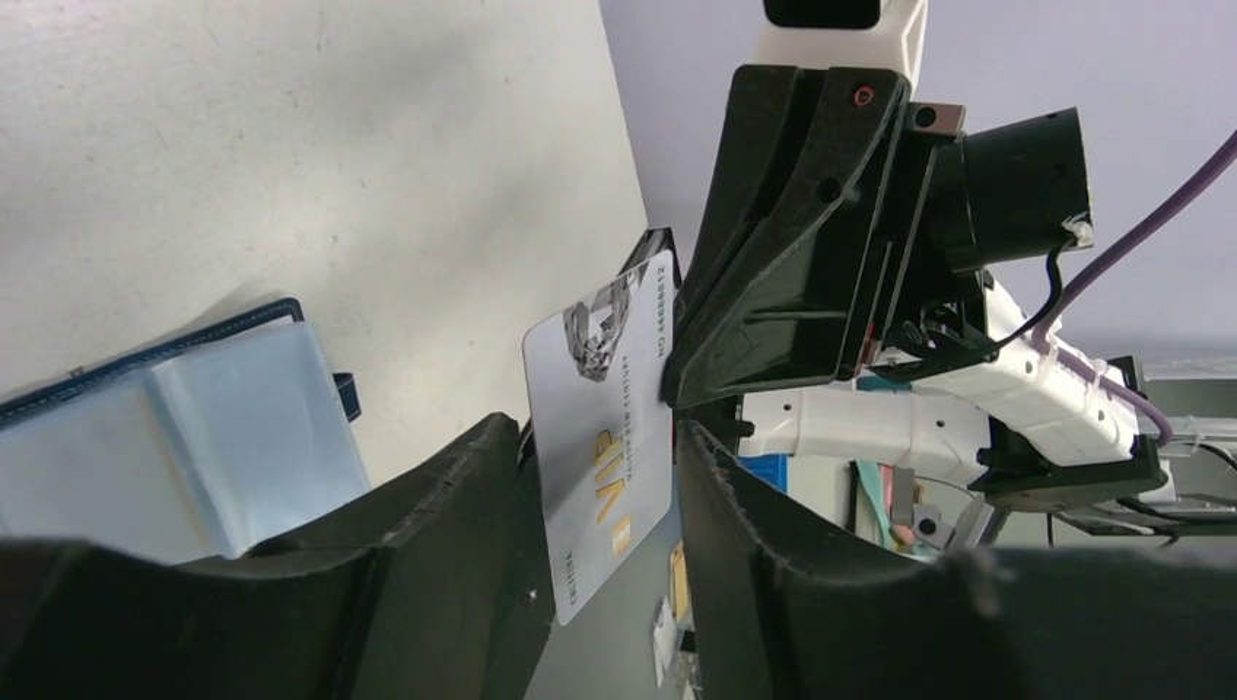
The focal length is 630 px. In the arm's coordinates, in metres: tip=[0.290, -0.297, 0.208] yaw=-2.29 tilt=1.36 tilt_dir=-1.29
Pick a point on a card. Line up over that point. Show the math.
Card: at (598, 349)
Spot straight below the gripper: (585, 429)
Error right in the image ≈ -0.004 m
Error up in the image ≈ 0.019 m
Image right, in the arm's axes = (cos(yaw), sin(yaw)) = (cos(-2.29), sin(-2.29)) = (-0.659, -0.752)
Image up, in the arm's axes = (-sin(yaw), cos(yaw)) = (0.752, -0.659)
Move = error right * image right + error up * image up = -0.004 * (-0.659, -0.752) + 0.019 * (0.752, -0.659) = (0.017, -0.010) m
Goal = tip + move = (0.290, -0.297) + (0.017, -0.010) = (0.307, -0.307) m
Distance to move = sqrt(0.017^2 + (-0.010)^2) = 0.01972 m
Lined up before moving (within 0.02 m)? 0.01972 < 0.02, so yes
